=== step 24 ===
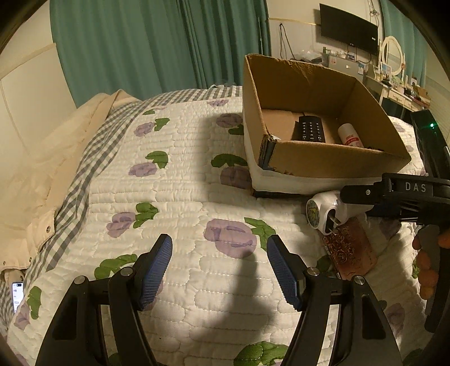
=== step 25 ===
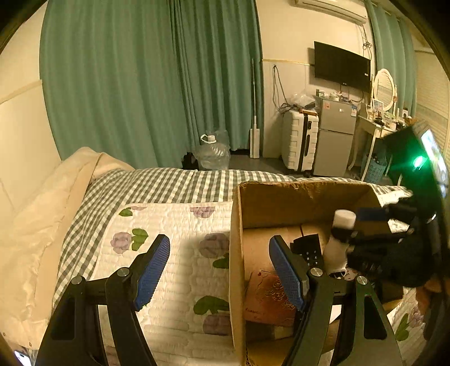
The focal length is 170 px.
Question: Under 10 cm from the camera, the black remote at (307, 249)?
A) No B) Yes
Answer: A

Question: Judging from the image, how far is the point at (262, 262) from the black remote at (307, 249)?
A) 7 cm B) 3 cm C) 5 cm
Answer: A

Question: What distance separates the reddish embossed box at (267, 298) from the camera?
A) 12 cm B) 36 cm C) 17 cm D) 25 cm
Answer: C

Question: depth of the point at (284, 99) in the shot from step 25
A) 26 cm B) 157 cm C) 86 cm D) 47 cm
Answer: B

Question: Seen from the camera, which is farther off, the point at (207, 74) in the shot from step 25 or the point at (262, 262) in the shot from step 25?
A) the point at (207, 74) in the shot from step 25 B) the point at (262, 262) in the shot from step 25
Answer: A

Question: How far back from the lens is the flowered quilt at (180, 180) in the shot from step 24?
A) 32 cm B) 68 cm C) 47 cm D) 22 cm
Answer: D

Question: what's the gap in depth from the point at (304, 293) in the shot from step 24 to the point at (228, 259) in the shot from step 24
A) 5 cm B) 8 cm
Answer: B

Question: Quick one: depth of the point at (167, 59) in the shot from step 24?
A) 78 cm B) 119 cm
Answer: B

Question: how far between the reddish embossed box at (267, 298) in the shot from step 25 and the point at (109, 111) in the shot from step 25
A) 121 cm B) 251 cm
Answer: A

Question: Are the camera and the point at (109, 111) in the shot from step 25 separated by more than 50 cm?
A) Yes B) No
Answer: A

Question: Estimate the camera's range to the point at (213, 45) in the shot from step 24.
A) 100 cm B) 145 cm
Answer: B

